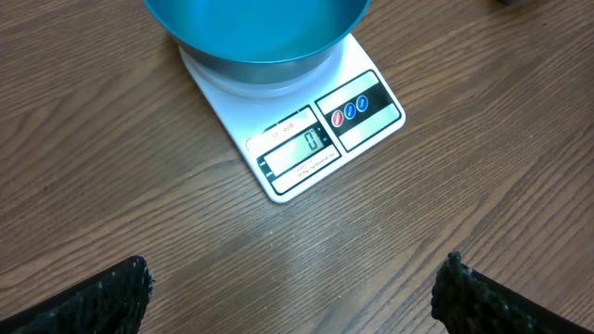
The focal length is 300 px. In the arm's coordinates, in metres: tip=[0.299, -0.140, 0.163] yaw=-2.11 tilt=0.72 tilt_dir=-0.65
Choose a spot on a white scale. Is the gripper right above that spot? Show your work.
White scale: pixel (306, 139)
Where the gripper would land: (277, 257)
Gap right in the picture ≈ 0.023 m
Gap up in the picture ≈ 0.100 m
Picture right, in the arm's axes = (cos(yaw), sin(yaw)) = (cos(-2.11), sin(-2.11)) = (-0.513, -0.858)
Picture up, in the arm's axes = (-sin(yaw), cos(yaw)) = (0.858, -0.513)
Move = gap right × picture right + gap up × picture up = 0.023 × (-0.513, -0.858) + 0.100 × (0.858, -0.513) = (0.074, -0.071) m
Goal = tip + move = (0.299, -0.140) + (0.074, -0.071) = (0.373, -0.211) m
Distance to move = √(0.074² + (-0.071)²) = 0.103 m
Lined up (within 0.02 m)? 0.103 ≥ 0.02, so no
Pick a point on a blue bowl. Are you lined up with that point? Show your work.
Blue bowl: pixel (255, 33)
Where the gripper would land: (277, 257)
Gap right in the picture ≈ -0.025 m
Gap up in the picture ≈ 0.188 m
Picture right, in the arm's axes = (cos(yaw), sin(yaw)) = (cos(-2.11), sin(-2.11)) = (-0.513, -0.858)
Picture up, in the arm's axes = (-sin(yaw), cos(yaw)) = (0.858, -0.513)
Move = gap right × picture right + gap up × picture up = -0.025 × (-0.513, -0.858) + 0.188 × (0.858, -0.513) = (0.174, -0.075) m
Goal = tip + move = (0.299, -0.140) + (0.174, -0.075) = (0.473, -0.215) m
Distance to move = √(0.174² + (-0.075)²) = 0.189 m
Lined up (within 0.02 m)? 0.189 ≥ 0.02, so no
